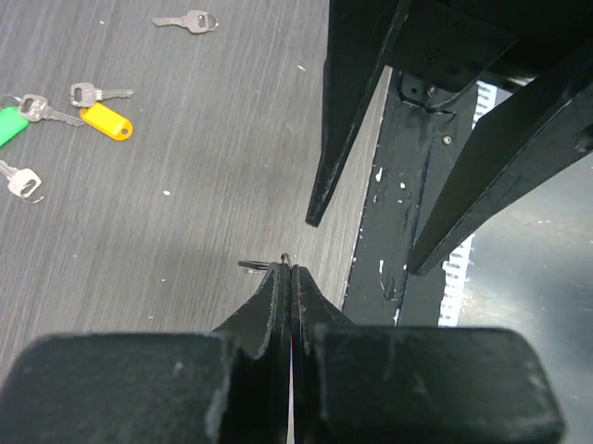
closer one? pixel (435, 167) / pixel (265, 417)

pixel (265, 417)

What's the z-distance of the plain silver key at (185, 20) from the camera (centimetres)? Just the number.

35.1

Q: distance between pixel (242, 97) and the plain silver key at (185, 20) (centimetres)? Just the number.

9.1

